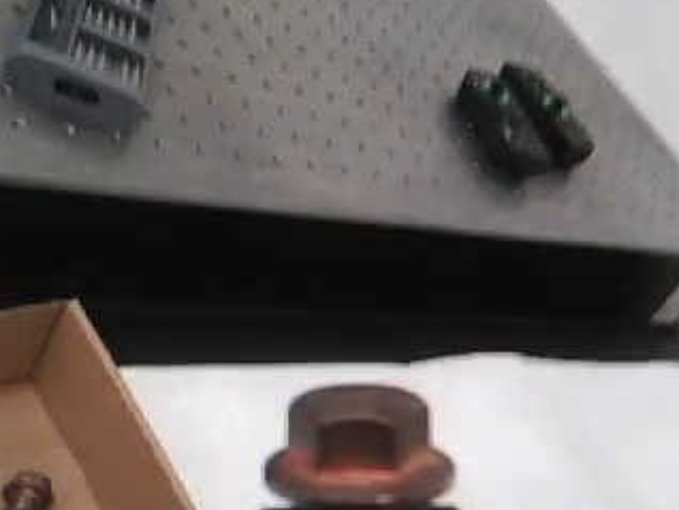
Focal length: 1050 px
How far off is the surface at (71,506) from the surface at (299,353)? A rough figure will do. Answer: approximately 0.19 meters
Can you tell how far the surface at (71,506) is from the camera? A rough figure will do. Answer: approximately 0.48 meters
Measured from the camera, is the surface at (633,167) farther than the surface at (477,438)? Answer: yes
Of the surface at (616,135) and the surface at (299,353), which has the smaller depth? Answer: the surface at (299,353)
